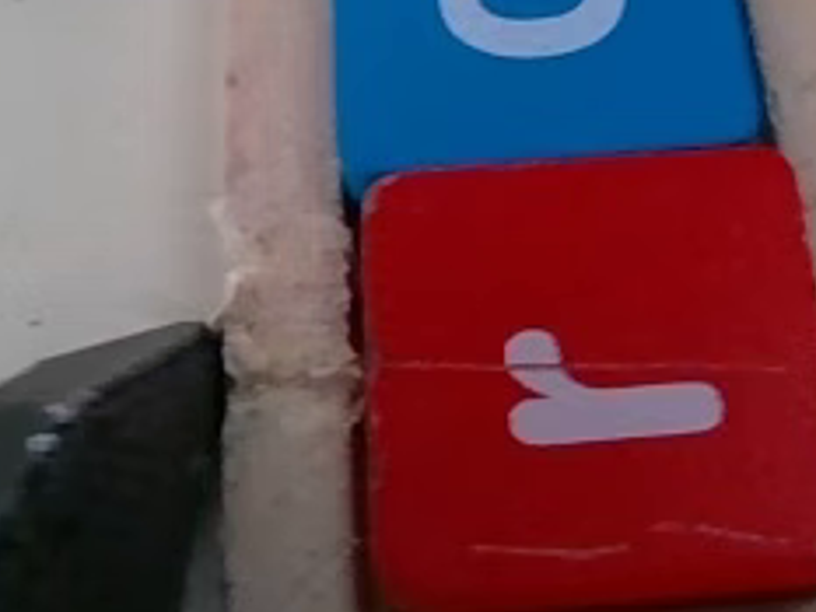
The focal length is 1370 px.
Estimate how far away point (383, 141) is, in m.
0.10
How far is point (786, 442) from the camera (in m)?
0.09
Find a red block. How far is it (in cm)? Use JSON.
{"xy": [604, 407], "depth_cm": 8.8}
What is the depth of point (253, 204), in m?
0.10
